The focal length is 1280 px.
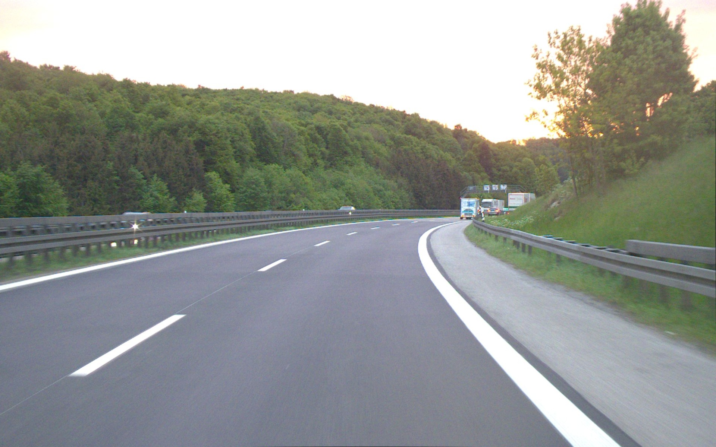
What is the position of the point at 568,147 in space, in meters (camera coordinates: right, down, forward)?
(10.25, -3.43, 61.56)

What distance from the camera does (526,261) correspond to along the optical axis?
33.3 meters

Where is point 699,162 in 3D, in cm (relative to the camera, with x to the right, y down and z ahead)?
(1341, -219, 4991)

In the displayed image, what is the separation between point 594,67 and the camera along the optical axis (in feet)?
181

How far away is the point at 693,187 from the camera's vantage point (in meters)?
42.8

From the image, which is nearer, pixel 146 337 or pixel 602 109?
pixel 146 337

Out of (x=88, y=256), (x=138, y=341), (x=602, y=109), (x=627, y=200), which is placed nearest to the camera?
(x=138, y=341)

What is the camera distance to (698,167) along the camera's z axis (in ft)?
162

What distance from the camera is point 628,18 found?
5973cm

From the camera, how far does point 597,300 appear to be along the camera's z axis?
21086mm

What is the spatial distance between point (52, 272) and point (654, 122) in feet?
128

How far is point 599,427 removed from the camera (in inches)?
357

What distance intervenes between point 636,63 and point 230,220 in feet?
64.5

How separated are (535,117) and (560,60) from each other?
9.14 feet

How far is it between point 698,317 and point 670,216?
21121 mm

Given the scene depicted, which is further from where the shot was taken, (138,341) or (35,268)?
(35,268)

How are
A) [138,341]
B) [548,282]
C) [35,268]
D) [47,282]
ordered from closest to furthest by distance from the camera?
[138,341]
[47,282]
[548,282]
[35,268]

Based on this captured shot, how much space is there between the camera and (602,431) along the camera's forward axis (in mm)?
8830

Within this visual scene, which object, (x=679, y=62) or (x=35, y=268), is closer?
(x=35, y=268)

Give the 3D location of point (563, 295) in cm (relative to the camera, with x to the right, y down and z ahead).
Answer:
(359, 132, 2206)

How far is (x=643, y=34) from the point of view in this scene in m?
58.6

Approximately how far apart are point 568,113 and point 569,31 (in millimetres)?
3727

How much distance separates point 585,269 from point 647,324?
29.0 feet
